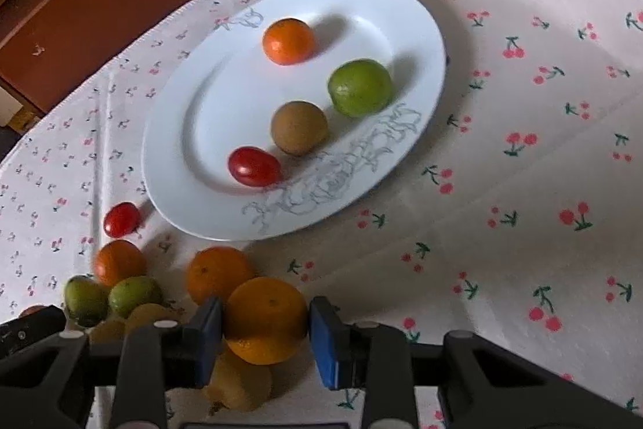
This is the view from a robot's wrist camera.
Query: In which direction, rightward or leftward from the camera, would a sideways sweep of the red tomato at (251, 166) bring it into contact with the green fruit at (360, 85)?
Result: rightward
Query: If the orange at (267, 312) is ranked as more distant from the camera than the red tomato at (251, 166), is that ranking wrong or correct?
Result: wrong
Query: To drag the cherry-print cloth at (557, 215) toward the middle of the image, which side of it do you hold, left or right?
Result: left
Query: Does a band rising from the image's bottom edge touch the orange at (267, 312) before it touches the red tomato at (251, 166)?
Result: yes
Query: Was the camera aimed too far left to have the cherry-print cloth at (557, 215) centred?
Result: yes
Query: Suppose the arm on whichever side of the frame is closer handles the white plate at (218, 103). Is that the right-side arm?
Result: no
